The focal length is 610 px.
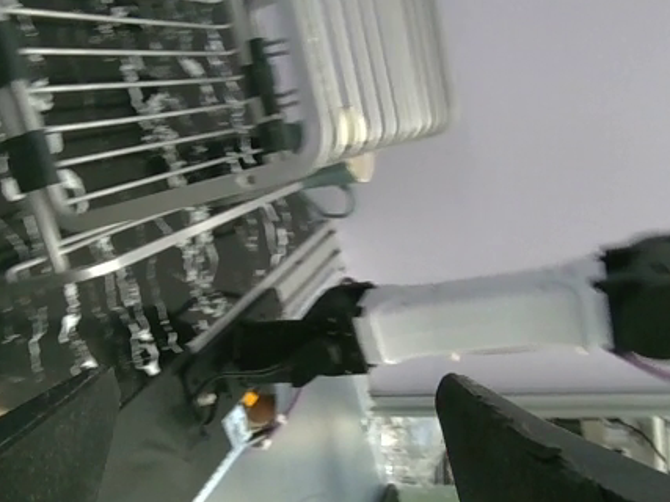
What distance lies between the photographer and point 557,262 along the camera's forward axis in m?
0.790

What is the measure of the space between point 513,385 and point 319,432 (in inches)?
11.31

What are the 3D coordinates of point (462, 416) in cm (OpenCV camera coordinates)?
(2.7, 3.6, 13.1)

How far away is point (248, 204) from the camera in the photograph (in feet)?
2.186

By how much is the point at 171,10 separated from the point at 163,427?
38.9 cm

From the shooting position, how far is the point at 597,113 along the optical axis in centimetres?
72.0

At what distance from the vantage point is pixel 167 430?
0.498m

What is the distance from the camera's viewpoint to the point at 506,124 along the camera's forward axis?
2.478 ft

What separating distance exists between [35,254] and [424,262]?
1.815 ft

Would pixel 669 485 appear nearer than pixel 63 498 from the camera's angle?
Yes

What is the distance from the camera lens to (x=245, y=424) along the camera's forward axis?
24.01 inches

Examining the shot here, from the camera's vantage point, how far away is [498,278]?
50.1 centimetres

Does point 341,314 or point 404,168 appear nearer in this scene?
point 341,314

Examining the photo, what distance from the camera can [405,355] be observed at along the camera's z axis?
517 mm

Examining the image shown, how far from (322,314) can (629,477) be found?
0.463m

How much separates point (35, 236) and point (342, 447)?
1.801ft

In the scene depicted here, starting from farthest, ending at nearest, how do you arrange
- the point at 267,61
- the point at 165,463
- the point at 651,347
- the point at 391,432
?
the point at 391,432 > the point at 267,61 > the point at 165,463 > the point at 651,347

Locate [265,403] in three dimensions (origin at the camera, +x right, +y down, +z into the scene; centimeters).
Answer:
(-7.4, 16.5, 64.5)

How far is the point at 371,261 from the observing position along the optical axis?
34.49 inches

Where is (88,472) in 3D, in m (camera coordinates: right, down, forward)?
(-0.051, 0.046, 0.119)

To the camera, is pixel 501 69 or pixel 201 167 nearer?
pixel 201 167

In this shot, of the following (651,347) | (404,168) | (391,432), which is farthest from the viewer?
(391,432)

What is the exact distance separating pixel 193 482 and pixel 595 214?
0.552 m
